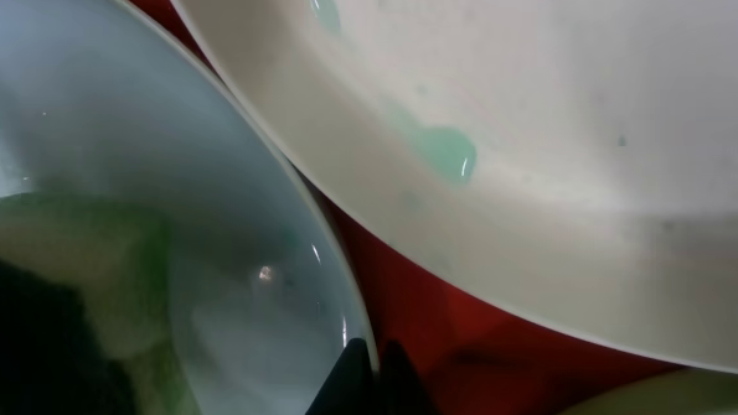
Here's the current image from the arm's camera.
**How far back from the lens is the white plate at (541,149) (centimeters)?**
The white plate at (541,149) sits about 7.6 cm away.

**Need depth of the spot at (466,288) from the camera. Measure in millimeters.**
Close to 68 mm.

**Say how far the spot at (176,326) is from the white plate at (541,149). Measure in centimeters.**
It comes to 10.3 cm.

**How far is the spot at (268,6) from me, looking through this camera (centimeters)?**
7.2 cm, roughly.

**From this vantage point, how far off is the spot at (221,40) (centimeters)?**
6.3 cm, roughly.

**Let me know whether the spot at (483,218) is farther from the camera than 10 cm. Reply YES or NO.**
NO.

